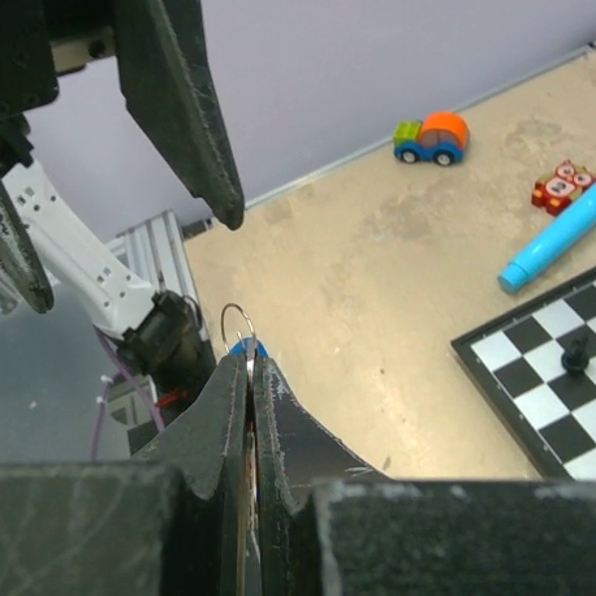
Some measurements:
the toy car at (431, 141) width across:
60 millimetres
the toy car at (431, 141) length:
97 millimetres
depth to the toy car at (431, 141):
761 millimetres
